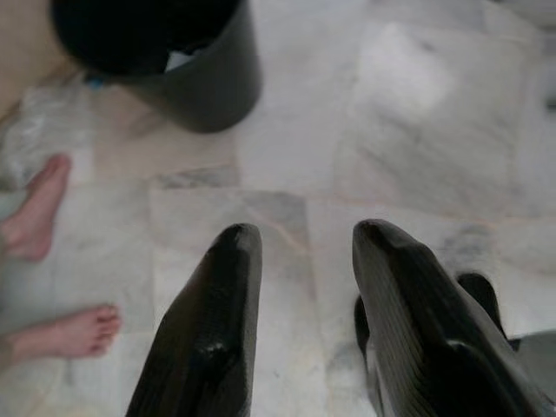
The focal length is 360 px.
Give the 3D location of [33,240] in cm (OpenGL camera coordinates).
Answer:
(-56.0, -7.3, -79.3)

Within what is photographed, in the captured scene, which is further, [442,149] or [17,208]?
[17,208]

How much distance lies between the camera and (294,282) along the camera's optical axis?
26.41 inches

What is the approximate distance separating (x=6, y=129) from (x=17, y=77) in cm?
13.9

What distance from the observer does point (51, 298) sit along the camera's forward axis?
2.552 feet

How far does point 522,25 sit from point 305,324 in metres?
0.789

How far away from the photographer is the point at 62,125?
83.7cm

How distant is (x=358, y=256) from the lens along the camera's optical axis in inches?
3.92

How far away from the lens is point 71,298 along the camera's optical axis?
0.765 meters

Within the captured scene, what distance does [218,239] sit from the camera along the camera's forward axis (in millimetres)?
87

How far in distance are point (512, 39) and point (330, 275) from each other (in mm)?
647

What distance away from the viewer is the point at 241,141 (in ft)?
2.503

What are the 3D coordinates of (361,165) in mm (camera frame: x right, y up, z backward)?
(156, 83, -696)

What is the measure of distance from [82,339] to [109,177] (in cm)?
35.0

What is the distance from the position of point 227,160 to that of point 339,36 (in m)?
0.367

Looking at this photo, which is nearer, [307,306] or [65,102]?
[307,306]

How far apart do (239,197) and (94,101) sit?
1.448 ft

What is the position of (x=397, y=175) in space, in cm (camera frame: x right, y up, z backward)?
(22.2, 6.3, -68.2)

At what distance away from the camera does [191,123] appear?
29.52 inches

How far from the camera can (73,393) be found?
72.3 cm

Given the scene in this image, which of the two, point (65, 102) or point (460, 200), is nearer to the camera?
point (460, 200)
